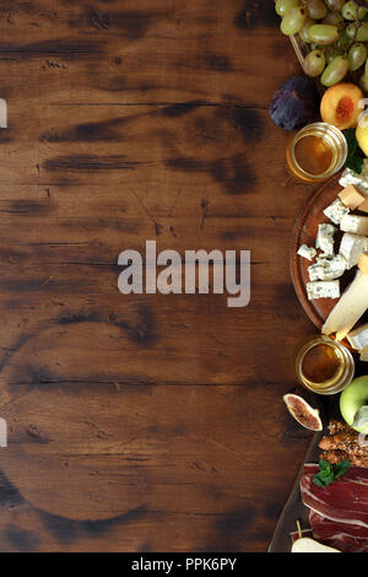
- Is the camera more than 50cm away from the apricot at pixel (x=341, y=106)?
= Yep
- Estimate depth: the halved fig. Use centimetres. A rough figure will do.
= 84
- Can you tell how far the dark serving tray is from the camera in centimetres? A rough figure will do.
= 86
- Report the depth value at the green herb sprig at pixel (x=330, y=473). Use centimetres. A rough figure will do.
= 83
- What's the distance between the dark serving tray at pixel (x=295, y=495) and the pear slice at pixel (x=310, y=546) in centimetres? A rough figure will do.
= 6
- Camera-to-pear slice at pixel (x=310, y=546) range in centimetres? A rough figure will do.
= 83
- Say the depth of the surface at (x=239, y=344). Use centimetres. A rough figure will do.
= 86
